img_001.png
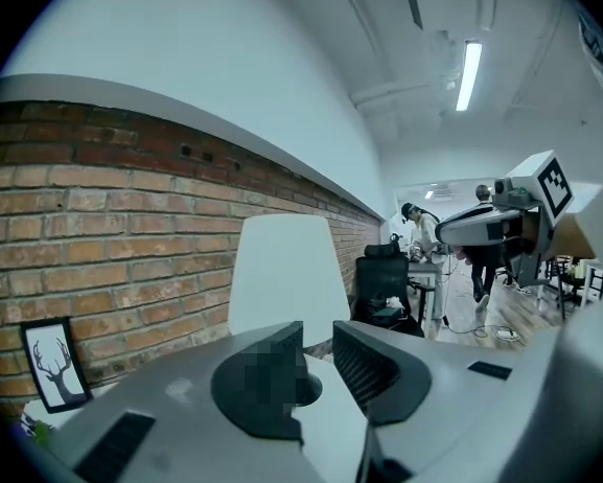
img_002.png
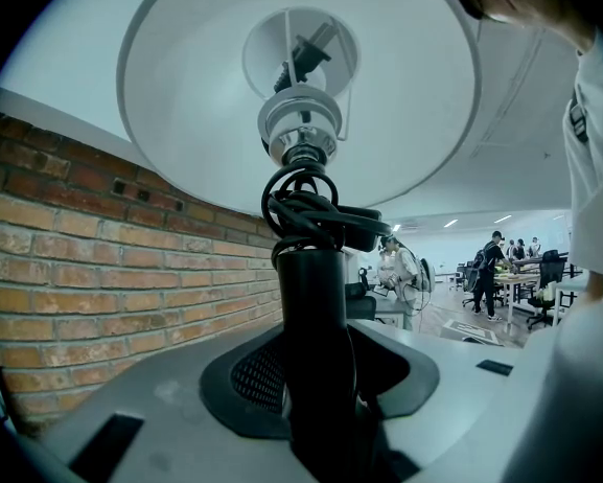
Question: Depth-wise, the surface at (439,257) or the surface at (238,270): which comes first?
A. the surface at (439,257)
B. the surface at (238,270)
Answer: B.

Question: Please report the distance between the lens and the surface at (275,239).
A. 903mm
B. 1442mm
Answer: A.

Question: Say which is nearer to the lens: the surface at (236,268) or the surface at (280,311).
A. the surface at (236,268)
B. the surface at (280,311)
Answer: A.

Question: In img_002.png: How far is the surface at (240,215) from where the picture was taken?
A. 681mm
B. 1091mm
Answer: A.

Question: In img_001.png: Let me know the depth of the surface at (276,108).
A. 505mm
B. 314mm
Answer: A.

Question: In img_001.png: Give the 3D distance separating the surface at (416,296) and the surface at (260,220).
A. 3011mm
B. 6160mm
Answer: A.

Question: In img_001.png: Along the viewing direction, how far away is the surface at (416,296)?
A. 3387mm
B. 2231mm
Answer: B.

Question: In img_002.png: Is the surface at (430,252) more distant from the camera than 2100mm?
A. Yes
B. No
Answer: A.

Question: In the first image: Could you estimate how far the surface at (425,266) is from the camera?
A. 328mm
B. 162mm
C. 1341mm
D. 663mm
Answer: C.

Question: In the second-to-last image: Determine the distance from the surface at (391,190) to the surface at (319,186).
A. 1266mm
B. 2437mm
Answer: B.

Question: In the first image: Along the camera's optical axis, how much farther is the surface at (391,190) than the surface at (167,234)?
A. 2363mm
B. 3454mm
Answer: A.

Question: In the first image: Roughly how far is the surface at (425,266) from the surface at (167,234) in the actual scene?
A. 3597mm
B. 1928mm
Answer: B.

